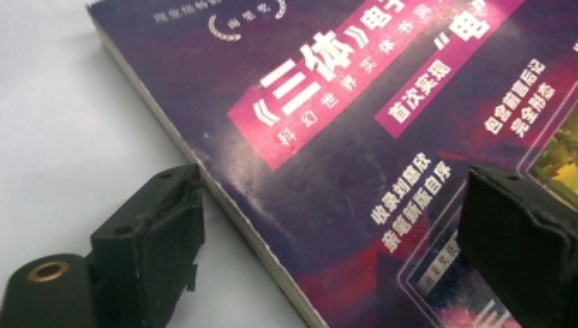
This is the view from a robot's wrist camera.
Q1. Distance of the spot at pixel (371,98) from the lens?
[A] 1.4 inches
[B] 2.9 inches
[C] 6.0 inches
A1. C

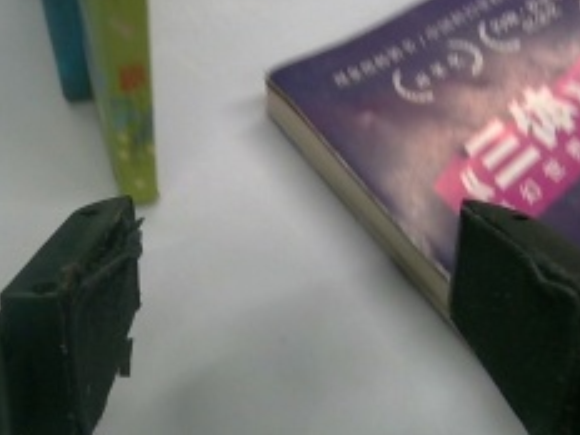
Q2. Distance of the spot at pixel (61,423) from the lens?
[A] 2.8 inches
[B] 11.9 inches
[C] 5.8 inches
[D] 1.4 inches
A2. A

